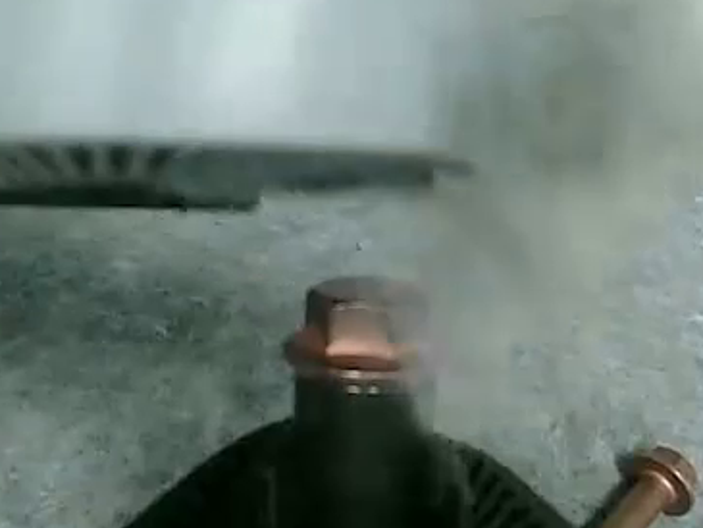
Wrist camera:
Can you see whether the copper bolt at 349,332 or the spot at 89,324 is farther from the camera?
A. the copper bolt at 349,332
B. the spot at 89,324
B
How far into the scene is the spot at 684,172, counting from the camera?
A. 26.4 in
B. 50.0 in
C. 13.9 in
C
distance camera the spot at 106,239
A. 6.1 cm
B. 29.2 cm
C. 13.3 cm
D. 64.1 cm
B
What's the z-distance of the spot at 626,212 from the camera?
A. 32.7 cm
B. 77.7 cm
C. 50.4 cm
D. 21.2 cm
A
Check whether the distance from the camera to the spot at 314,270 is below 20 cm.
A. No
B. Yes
A
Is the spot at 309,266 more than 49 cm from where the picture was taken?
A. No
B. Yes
A
